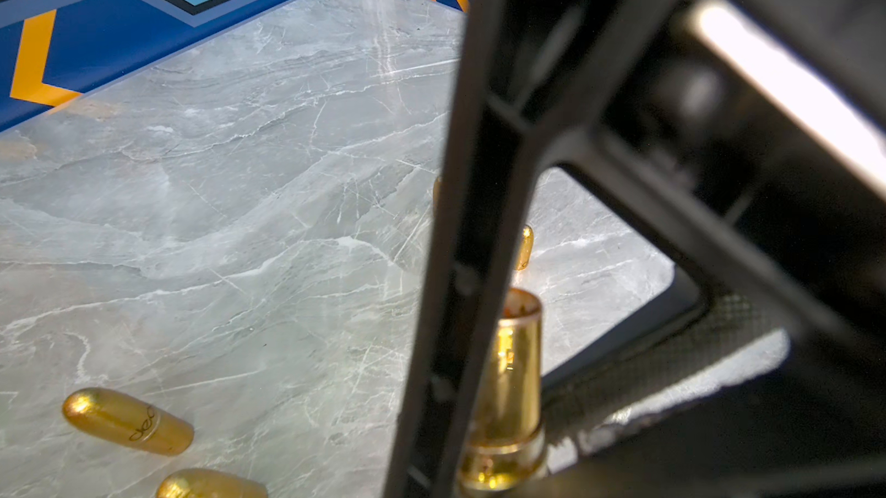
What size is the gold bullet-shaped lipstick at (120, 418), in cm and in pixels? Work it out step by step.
Actual span ~ 6.9 cm
Endpoints: (66, 400), (191, 442)
Span in pixels = sqrt((191 - 66)**2 + (442 - 400)**2) = 132 px
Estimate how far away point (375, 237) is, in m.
0.31
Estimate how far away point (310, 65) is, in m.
0.43
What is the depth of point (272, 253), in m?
0.29
